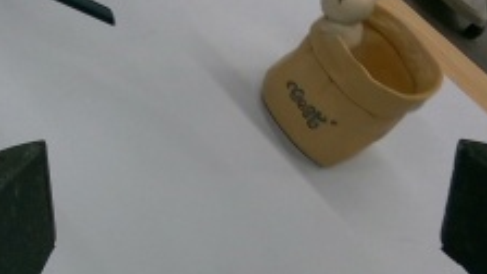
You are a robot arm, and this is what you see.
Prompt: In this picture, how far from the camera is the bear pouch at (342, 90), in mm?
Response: 257

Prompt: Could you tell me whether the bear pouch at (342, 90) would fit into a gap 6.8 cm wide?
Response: No.

